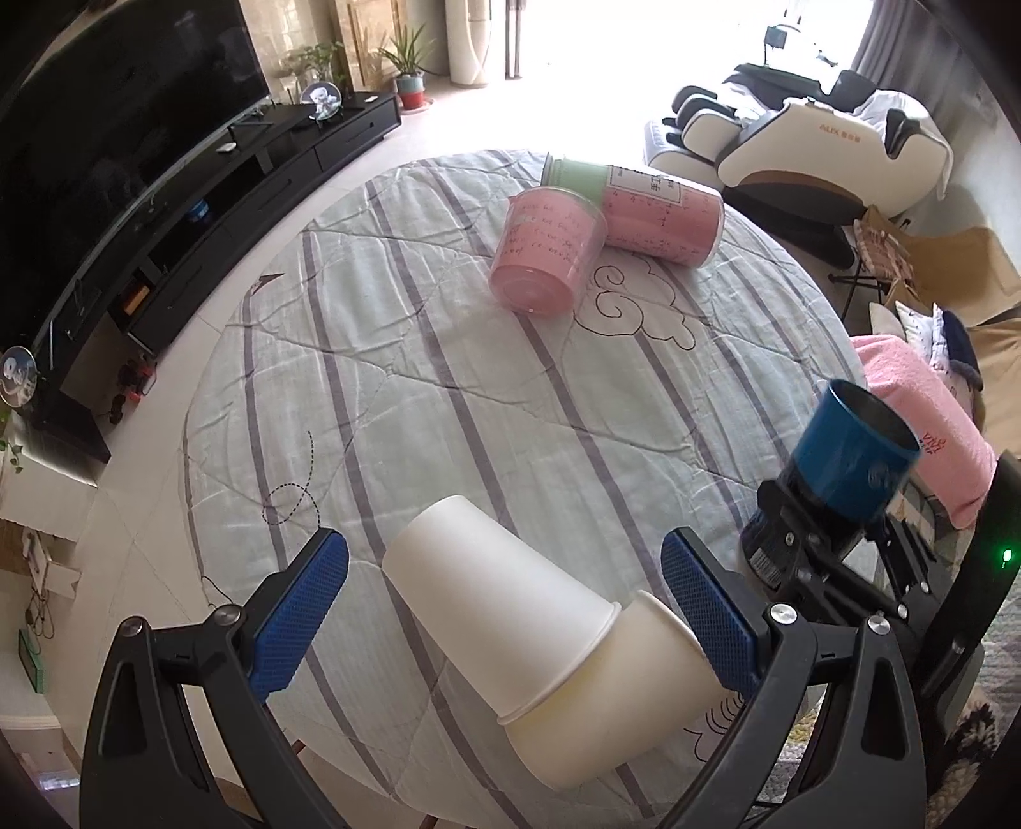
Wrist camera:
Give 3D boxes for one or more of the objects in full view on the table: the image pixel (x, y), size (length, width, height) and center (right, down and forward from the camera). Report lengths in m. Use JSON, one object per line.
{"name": "white paper cup", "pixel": [516, 625], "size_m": [0.083, 0.060, 0.069], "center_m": [-0.010, 0.077, 0.154]}
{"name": "pink plastic cup", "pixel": [552, 238], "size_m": [0.068, 0.061, 0.057], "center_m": [0.025, -0.098, 0.234]}

